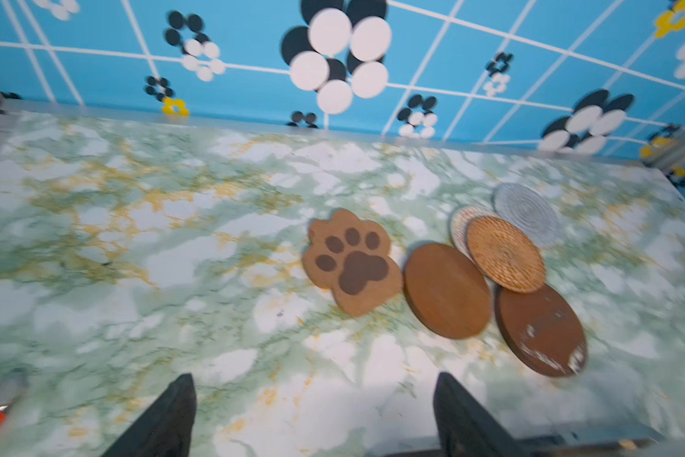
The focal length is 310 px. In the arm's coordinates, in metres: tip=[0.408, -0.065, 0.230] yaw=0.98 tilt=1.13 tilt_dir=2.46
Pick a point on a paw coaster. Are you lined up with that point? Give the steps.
Paw coaster: at (352, 261)
Where the gripper would land, going straight down: (262, 441)
Gap right in the image: about 0.089 m
Gap up in the image: about 0.161 m
Image right, in the arm's axes = (cos(yaw), sin(yaw)) = (cos(0.98), sin(0.98)) = (0.557, 0.830)
Image up, in the arm's axes = (-sin(yaw), cos(yaw)) = (-0.830, 0.557)
Move = gap right * image right + gap up * image up = 0.089 * (0.557, 0.830) + 0.161 * (-0.830, 0.557) = (-0.084, 0.164) m
Target = tip + move = (0.408, -0.065) + (-0.084, 0.164) = (0.324, 0.099) m
Distance to move = sqrt((-0.084)^2 + 0.164^2) = 0.184 m
Lined up (within 0.02 m)? 0.184 >= 0.02, so no
